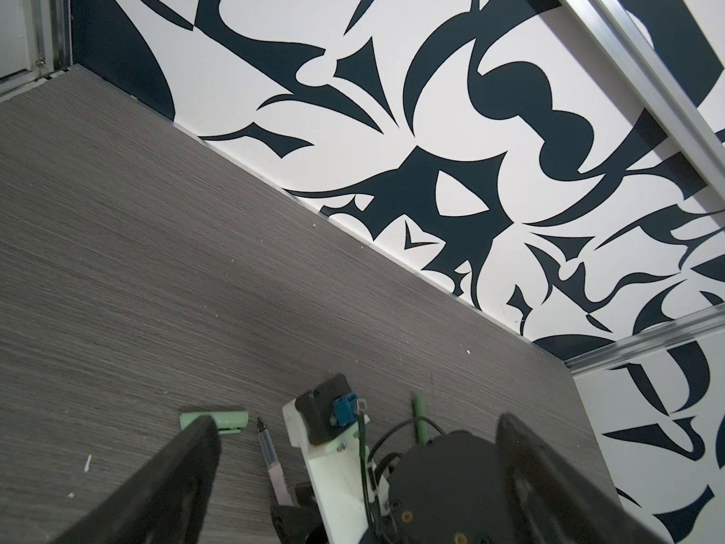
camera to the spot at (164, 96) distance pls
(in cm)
43.3 centimetres
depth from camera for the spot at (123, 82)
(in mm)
422 millimetres
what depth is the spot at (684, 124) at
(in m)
0.392 metres
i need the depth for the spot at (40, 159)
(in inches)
11.9 inches
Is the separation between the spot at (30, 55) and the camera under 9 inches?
No
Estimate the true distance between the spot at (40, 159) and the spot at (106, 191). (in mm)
62 millimetres
